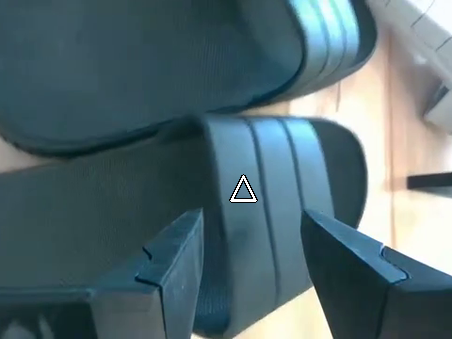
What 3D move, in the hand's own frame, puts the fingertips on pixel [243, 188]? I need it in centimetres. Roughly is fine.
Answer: left by 1, then up by 1, then forward by 1
